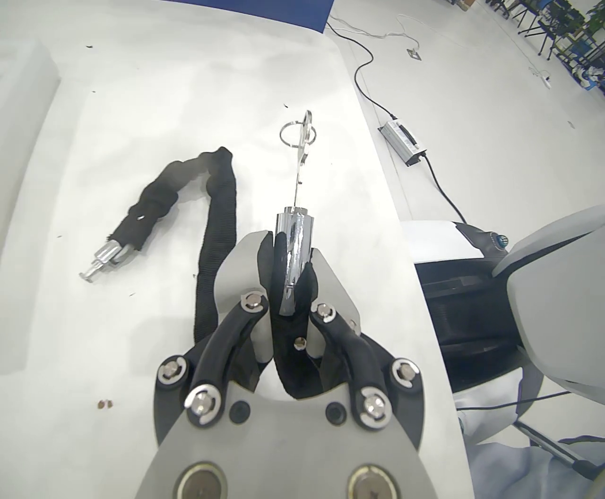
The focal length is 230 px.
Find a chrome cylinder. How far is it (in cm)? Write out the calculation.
Location: (295, 222)
Edge pixels: (288, 315), (295, 207)
Size in pixels = sqrt((295 - 288)^2 + (315 - 207)^2) = 108 px
Actual size: about 5.1 cm
Depth = focal length * actual size / size in pixels = 230 * 5.1 / 108 = 10.9 cm
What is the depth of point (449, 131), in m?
1.52
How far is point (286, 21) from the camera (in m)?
0.41
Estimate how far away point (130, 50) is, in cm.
26.3
